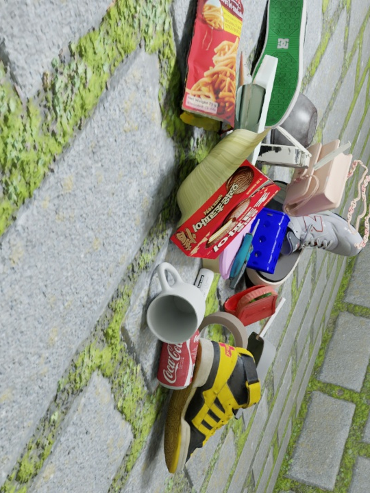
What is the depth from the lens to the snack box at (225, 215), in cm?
92.3
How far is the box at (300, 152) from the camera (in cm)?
114.8
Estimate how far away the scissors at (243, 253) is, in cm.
107.0
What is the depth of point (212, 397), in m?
0.985
